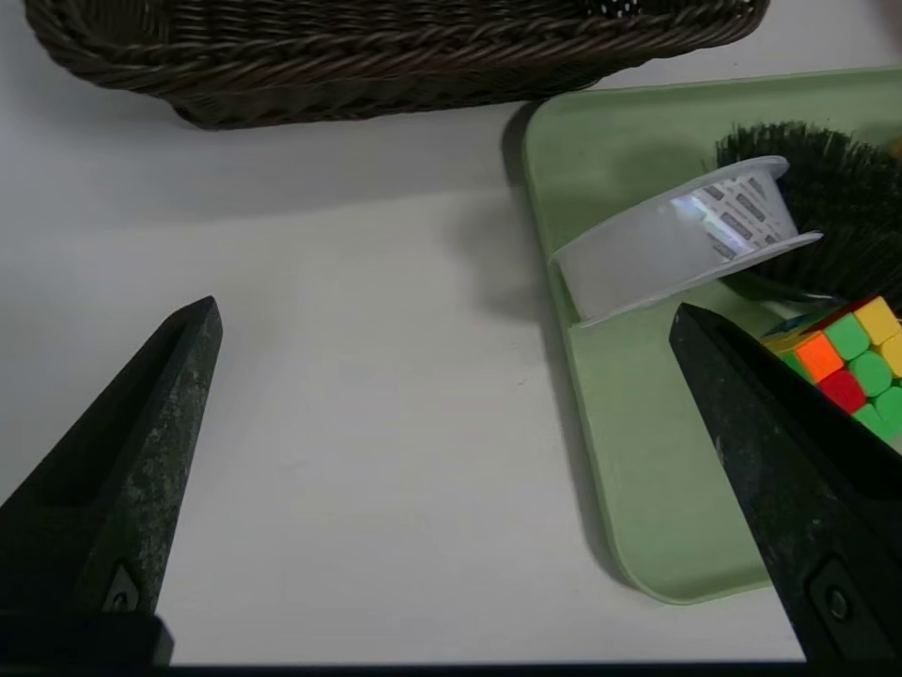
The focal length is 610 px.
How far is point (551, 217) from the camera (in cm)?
32.5
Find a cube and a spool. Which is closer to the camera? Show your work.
Cube: pixel (861, 362), depth ~ 26.9 cm
Spool: pixel (682, 246), depth ~ 22.7 cm
Compare the depths: 22.7 < 26.9
Closer: spool
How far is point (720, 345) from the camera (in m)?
0.106
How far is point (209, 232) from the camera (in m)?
0.304
